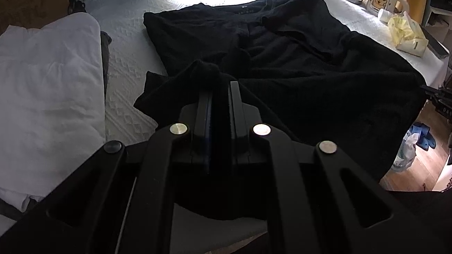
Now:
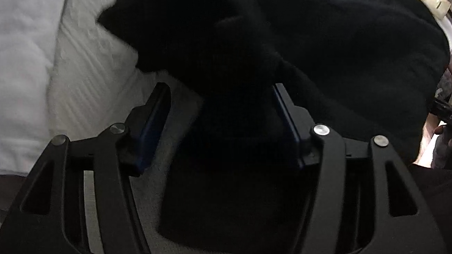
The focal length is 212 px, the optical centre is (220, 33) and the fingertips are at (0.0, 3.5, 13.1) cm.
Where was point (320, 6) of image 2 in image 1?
[278, 93]
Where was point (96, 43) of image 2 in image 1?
[132, 126]
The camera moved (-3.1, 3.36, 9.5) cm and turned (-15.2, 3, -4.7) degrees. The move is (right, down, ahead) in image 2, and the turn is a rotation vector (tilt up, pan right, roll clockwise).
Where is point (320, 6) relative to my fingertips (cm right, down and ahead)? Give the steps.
In image 1: (278, 93)
Lens distortion: too large to triangulate
Estimated depth ≈ 16.7 cm
Right of the camera ≈ 8.5 cm
Down from the camera ≈ -2.3 cm
From the fingertips = (right, down, depth) − fingertips = (8.5, -2.3, 16.7) − (0.0, 3.5, 13.1) = (8.5, -5.8, 3.6) cm
Would closing now pinch that exact spot? no
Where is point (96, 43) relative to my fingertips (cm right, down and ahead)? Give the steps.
In image 1: (132, 126)
Lens distortion: too large to triangulate
Estimated depth ≈ 14.0 cm
Right of the camera ≈ -9.3 cm
Down from the camera ≈ 0.7 cm
From the fingertips = (right, down, depth) − fingertips = (-9.3, 0.7, 14.0) − (0.0, 3.5, 13.1) = (-9.3, -2.8, 0.9) cm
Would closing now pinch that exact spot? no
